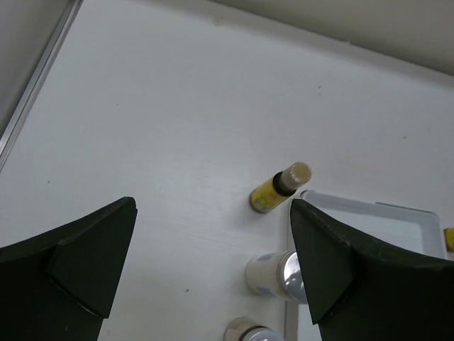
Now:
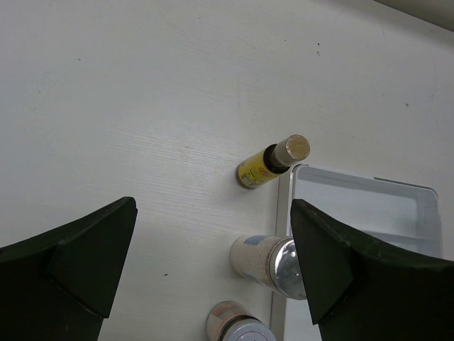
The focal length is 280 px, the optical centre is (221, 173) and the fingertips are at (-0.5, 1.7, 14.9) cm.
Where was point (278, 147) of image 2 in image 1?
[284, 173]
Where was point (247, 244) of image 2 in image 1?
[261, 260]
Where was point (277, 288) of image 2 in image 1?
[288, 294]
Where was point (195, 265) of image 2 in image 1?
[214, 282]
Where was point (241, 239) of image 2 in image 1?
[255, 257]
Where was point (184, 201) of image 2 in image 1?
[203, 224]
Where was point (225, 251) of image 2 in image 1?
[241, 269]
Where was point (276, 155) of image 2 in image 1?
[283, 180]
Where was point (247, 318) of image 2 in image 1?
[260, 327]
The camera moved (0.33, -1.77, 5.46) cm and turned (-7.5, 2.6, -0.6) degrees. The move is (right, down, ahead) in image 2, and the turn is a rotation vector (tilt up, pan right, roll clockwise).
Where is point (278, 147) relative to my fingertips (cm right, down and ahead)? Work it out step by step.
Same point in image 1: (284, 173)
Lens distortion: small
Without the rotation = (284, 173) rotated by (7.5, -2.6, 0.6) degrees = (271, 137)
Shift in y = 137 − 147 = -10 px
Pixels from centre = 137 − 173 = -36 px
Depth = (focal length × move down − pixels from centre × move ahead) ÷ shift = (280 × (-1.77) − (-36) × 5.46) ÷ (-10) = (-495.6 − (-196.56)) ÷ (-10) = -299.04 ÷ (-10) = 29.9 cm
Right of the camera = (x − centre x) × depth ÷ focal length = (278 − 221) × 29.9 ÷ 280 = 6.1 cm
Down from the camera = (y − centre y) × depth ÷ focal length = (147 − 173) × 29.9 ÷ 280 = -2.8 cm
Offset = (right, down, depth) − fingertips = (6.1, -2.8, 29.9) − (-0.5, 1.7, 14.9) = (6.6, -4.5, 15.0) cm
If I closed now, would that point be between the fingertips? no
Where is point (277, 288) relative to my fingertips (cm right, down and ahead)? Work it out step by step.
Same point in image 1: (288, 294)
Lens distortion: small
Without the rotation = (288, 294) rotated by (7.5, -2.6, 0.6) degrees = (271, 252)
Shift in y = 252 − 288 = -36 px
Pixels from centre = 252 − 173 = 79 px
Depth = (focal length × move down − pixels from centre × move ahead) ÷ shift = (280 × (-1.77) − 79 × 5.46) ÷ (-36) = (-495.6 − 431.34) ÷ (-36) = -926.94 ÷ (-36) = 25.7 cm
Right of the camera = (x − centre x) × depth ÷ focal length = (277 − 221) × 25.7 ÷ 280 = 5.1 cm
Down from the camera = (y − centre y) × depth ÷ focal length = (288 − 173) × 25.7 ÷ 280 = 10.6 cm
Offset = (right, down, depth) − fingertips = (5.1, 10.6, 25.7) − (-0.5, 1.7, 14.9) = (5.6, 8.9, 10.8) cm
If I closed now, would that point be between the fingertips? no
